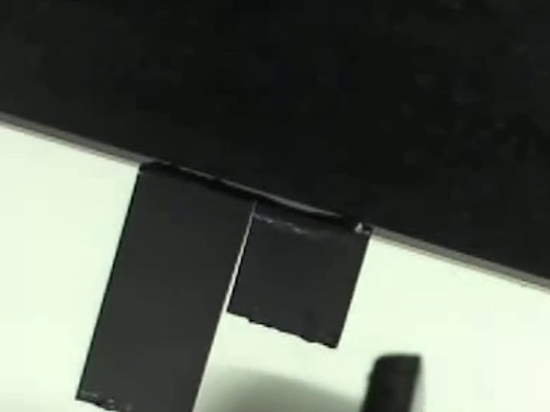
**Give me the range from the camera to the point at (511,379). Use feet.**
approximately 1.4 feet

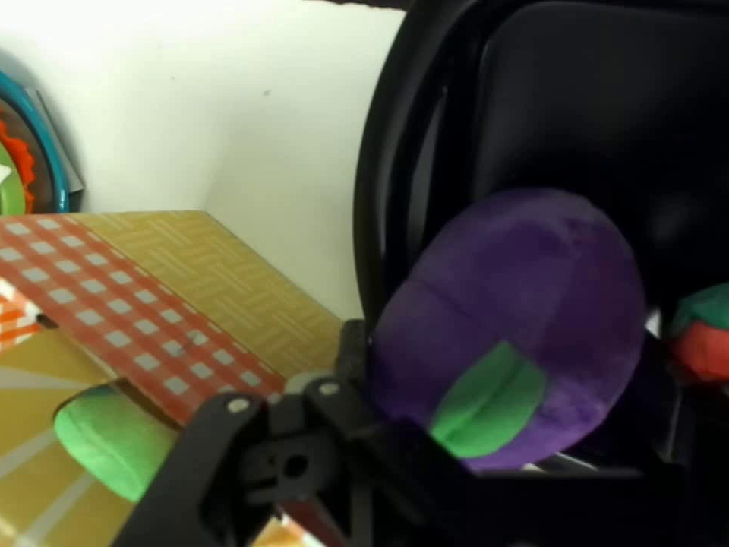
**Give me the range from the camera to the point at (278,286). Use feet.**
approximately 0.8 feet

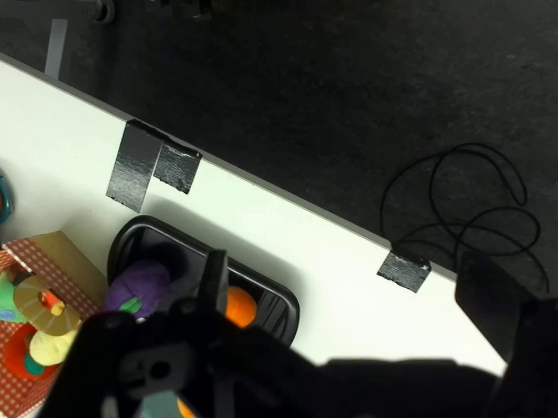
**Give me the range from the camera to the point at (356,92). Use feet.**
approximately 3.9 feet

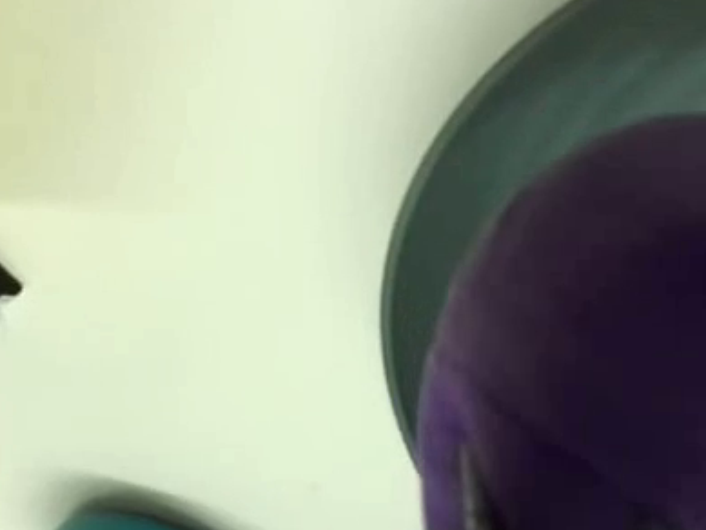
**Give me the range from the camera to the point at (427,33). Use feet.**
approximately 0.9 feet

